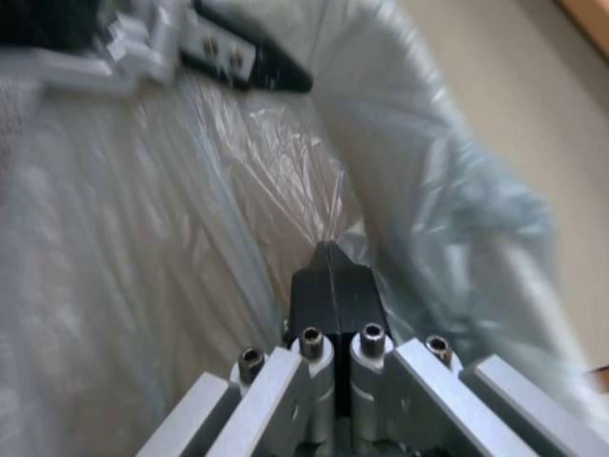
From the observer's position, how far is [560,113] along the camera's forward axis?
24.0 cm

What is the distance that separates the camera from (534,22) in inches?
9.55

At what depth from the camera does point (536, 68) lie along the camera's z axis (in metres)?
0.248

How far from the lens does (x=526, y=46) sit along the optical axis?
0.250 meters

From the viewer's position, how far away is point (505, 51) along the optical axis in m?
0.264

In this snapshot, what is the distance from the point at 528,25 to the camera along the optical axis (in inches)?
9.72

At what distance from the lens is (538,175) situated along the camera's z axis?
0.262 meters

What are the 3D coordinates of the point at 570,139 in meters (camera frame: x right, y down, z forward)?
(0.206, -0.052, 0.238)

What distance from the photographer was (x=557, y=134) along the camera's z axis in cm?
24.5

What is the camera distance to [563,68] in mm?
233
